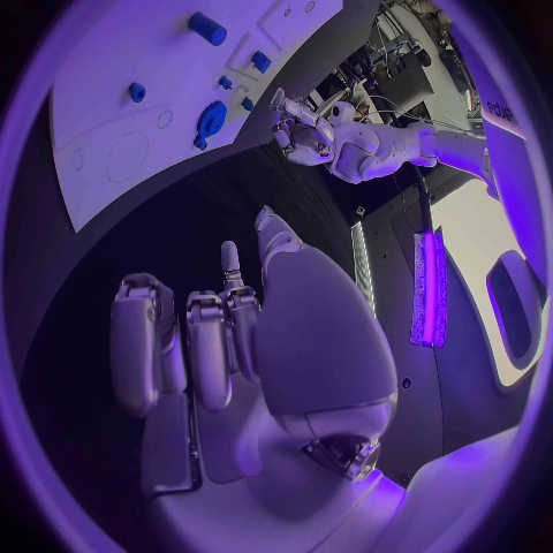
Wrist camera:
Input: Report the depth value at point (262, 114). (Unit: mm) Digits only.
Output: 376
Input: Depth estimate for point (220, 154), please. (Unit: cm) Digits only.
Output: 38.7
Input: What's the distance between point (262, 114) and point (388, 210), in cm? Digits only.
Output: 263.6
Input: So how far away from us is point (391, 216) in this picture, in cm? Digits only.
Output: 195.2
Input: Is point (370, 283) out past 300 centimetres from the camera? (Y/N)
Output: N
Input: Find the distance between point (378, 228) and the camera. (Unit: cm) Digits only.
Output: 206.3
